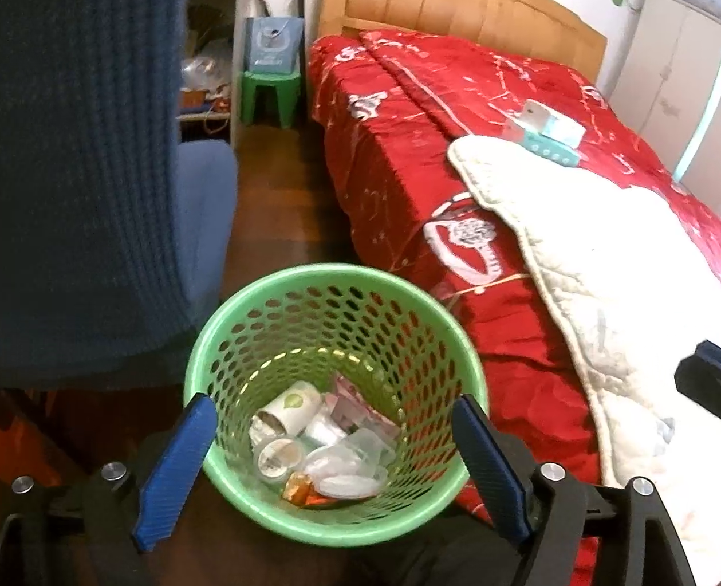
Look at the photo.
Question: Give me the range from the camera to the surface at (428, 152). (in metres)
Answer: 0.608 m

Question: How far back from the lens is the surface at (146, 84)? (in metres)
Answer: 0.115 m

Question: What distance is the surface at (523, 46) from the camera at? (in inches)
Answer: 57.3 in

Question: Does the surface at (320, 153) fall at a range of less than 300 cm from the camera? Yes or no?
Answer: yes

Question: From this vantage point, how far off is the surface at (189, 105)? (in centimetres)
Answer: 120.4 cm

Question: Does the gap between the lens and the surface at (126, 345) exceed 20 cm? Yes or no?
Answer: yes

